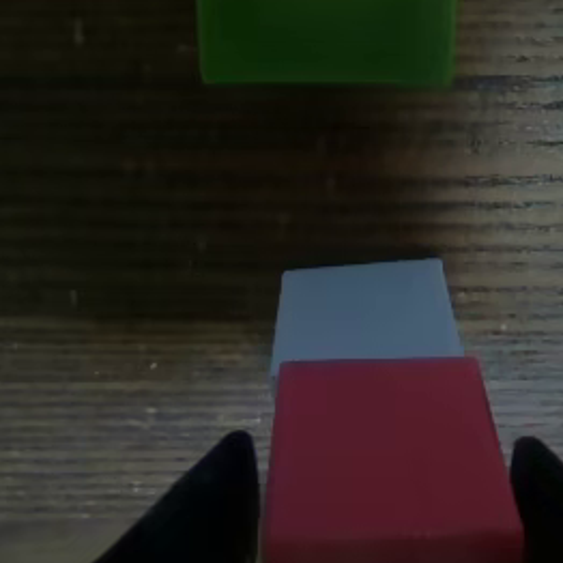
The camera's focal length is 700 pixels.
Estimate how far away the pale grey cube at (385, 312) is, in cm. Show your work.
Physical size ≈ 2.6 cm
Endpoints: (275, 324), (450, 305)
Apparent size = √((450 − 275)² + (324 − 305)²) = 176 px
Distance from the camera = focal length × physical size ÷ apparent size = 700 × 2.6 ÷ 176 = 10.3 cm
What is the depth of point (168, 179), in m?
0.10
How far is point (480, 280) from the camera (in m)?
0.12
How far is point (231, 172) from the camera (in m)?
0.10
